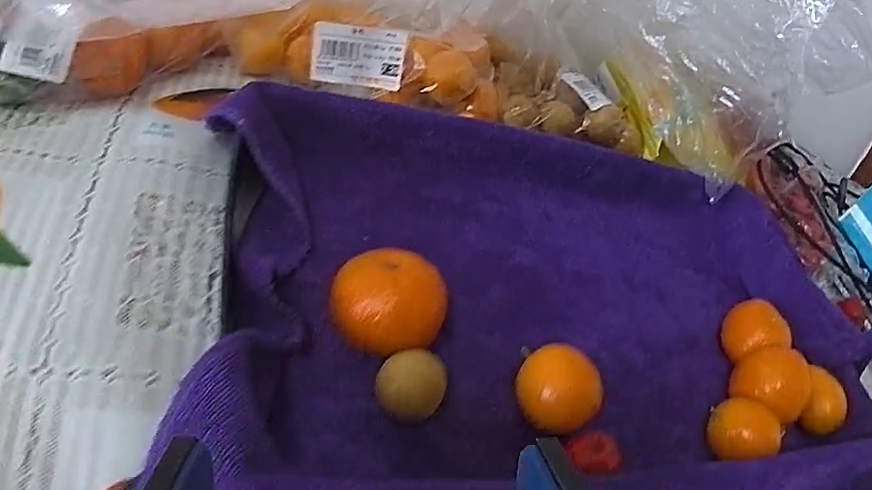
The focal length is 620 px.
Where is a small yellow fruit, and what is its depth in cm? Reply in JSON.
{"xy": [412, 380], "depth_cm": 20.4}
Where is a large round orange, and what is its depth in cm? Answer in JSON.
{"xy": [389, 298], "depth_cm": 21.4}
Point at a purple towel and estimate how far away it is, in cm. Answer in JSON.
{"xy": [551, 239], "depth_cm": 31.3}
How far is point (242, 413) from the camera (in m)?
0.166
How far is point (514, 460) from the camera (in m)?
0.215
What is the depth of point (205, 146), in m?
0.295
